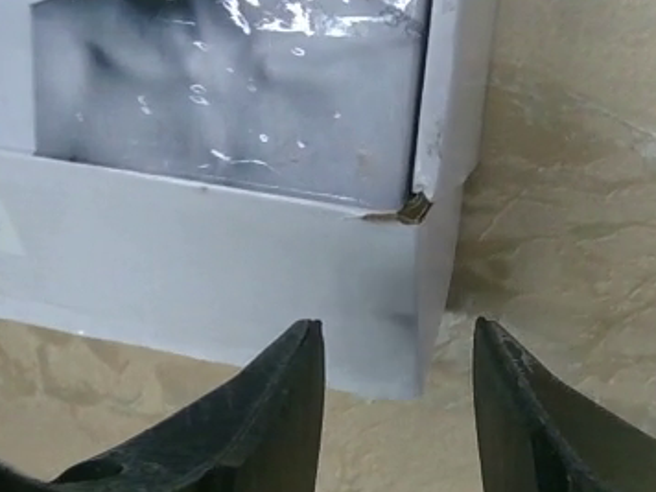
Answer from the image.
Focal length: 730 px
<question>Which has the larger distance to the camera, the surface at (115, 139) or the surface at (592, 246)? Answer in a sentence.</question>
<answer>Between the surface at (115, 139) and the surface at (592, 246), the one lying at greater depth is the surface at (592, 246).</answer>
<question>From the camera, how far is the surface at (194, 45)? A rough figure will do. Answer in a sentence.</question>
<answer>The distance from the camera to the surface at (194, 45) is 0.15 metres.</answer>
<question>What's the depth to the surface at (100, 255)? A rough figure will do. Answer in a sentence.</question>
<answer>Measured from the camera, the surface at (100, 255) is 0.19 metres away.</answer>
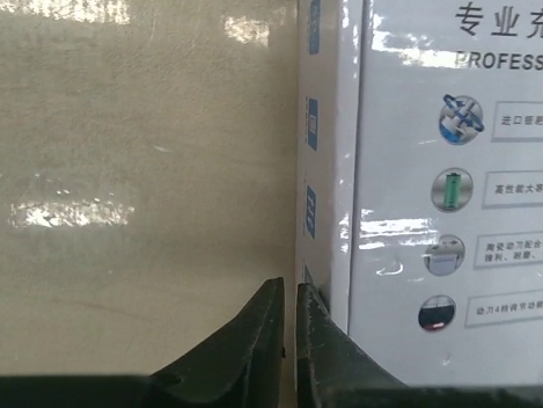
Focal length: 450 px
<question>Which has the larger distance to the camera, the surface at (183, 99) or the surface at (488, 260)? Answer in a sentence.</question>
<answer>Between the surface at (183, 99) and the surface at (488, 260), the one lying at greater depth is the surface at (183, 99).</answer>
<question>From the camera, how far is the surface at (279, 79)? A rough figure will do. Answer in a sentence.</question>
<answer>The distance from the camera to the surface at (279, 79) is 0.17 metres.</answer>
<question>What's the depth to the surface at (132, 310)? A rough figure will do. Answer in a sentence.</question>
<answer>Measured from the camera, the surface at (132, 310) is 0.19 metres away.</answer>
